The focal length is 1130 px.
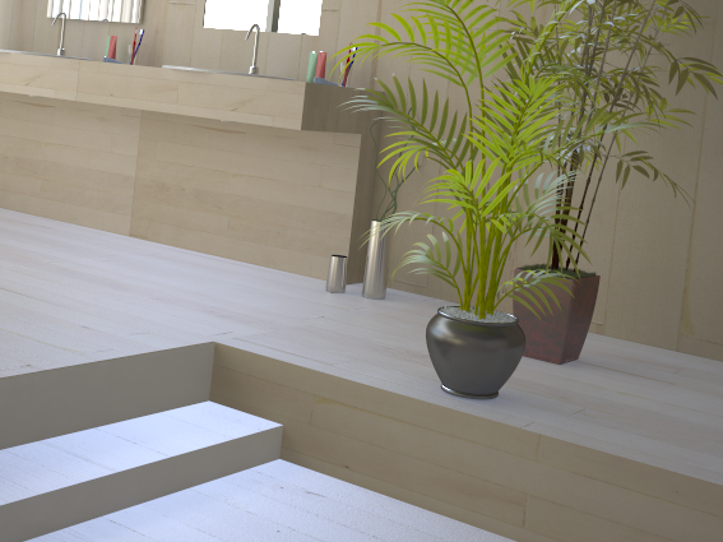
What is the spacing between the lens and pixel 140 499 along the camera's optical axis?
2713 millimetres

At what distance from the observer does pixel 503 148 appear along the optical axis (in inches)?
119

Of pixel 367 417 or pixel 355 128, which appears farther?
pixel 355 128

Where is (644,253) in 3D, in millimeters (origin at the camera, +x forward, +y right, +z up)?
(3940, 975, 65)

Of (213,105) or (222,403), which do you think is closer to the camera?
(222,403)

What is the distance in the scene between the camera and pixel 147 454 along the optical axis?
9.10ft

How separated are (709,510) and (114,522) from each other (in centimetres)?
130

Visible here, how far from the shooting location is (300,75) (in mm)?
4711

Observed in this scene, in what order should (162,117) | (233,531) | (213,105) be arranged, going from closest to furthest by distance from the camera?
(233,531) → (213,105) → (162,117)

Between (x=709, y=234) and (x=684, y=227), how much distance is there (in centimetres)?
9

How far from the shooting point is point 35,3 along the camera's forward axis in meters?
5.62

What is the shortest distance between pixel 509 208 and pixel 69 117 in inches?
116

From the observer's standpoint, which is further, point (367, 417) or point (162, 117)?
point (162, 117)

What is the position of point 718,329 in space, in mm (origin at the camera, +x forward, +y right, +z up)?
(3821, 1180, -188)

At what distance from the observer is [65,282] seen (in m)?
3.89

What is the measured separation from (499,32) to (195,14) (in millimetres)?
2611

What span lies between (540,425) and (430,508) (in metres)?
0.35

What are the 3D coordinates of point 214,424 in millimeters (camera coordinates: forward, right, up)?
(3076, -392, -404)

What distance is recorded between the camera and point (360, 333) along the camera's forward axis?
360 cm

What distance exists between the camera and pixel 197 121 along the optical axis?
4.87 meters

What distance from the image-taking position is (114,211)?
204 inches

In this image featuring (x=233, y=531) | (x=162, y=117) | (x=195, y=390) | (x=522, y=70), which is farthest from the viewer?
(x=162, y=117)

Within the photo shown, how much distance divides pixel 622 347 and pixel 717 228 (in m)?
0.50
